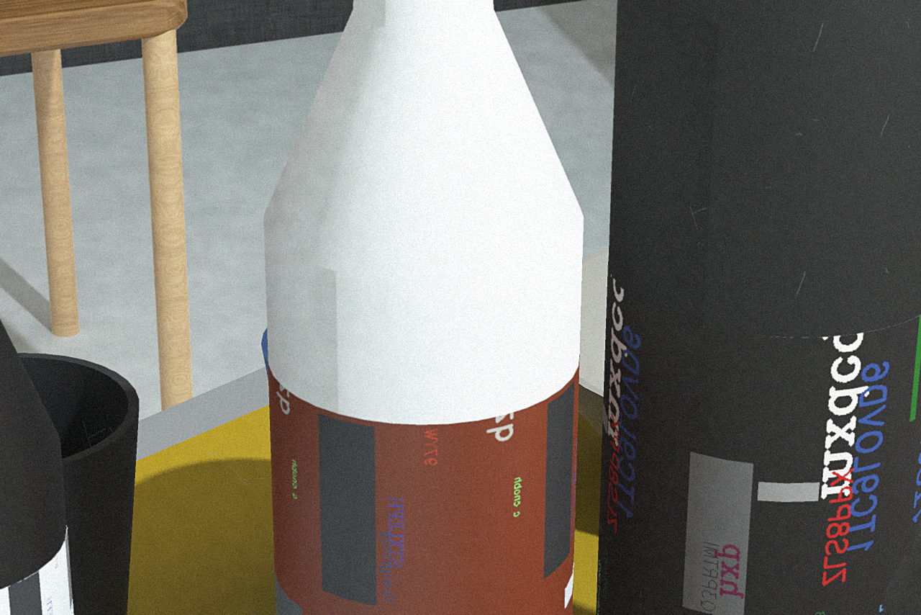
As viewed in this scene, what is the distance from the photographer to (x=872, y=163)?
0.549 m

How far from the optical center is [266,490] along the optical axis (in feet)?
2.671

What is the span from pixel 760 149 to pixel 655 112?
0.095 feet

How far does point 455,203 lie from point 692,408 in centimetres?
9.9

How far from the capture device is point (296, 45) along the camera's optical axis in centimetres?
324.6

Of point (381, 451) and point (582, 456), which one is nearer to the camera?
point (381, 451)

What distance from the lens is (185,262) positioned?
1.969m

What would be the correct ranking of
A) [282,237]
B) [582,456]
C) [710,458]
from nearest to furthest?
[282,237] < [710,458] < [582,456]

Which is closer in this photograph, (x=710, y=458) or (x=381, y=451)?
(x=381, y=451)

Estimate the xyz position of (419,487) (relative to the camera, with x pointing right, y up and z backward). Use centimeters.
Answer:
(-1.0, -4.2, -54.0)

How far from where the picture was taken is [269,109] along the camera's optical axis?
9.842 feet

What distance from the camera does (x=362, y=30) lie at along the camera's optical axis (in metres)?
0.524

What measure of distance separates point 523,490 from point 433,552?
0.026 m

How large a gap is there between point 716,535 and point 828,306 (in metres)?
0.070

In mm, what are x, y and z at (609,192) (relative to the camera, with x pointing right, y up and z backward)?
(176, 135, -2741)

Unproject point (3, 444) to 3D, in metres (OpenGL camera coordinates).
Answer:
(-0.104, -0.031, -0.530)

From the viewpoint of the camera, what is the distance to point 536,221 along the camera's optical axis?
20.83 inches

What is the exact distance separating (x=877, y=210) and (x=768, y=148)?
3.2cm

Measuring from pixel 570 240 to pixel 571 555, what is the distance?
0.088 meters

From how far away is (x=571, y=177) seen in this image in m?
2.785

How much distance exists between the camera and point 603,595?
0.636m

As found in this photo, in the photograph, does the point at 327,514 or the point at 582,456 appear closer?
the point at 327,514

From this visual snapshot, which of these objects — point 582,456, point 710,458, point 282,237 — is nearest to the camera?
point 282,237
